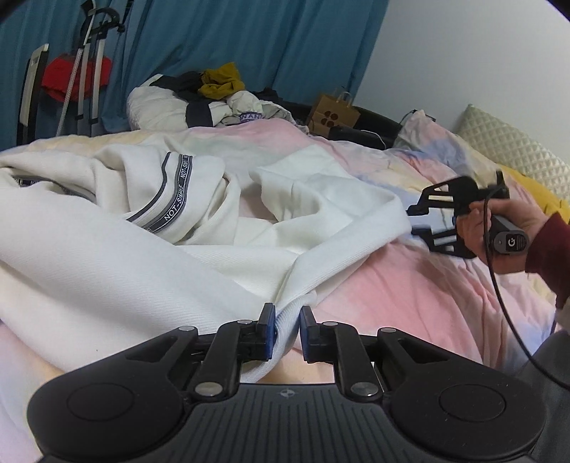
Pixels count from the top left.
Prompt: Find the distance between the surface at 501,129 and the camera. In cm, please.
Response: 104.4

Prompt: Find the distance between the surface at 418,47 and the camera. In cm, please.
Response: 136.8

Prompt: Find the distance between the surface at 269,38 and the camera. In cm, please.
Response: 132.3

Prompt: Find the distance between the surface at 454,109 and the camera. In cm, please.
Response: 133.4

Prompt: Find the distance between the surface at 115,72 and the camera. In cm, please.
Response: 99.9

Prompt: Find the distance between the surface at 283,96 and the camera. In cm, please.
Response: 165.0

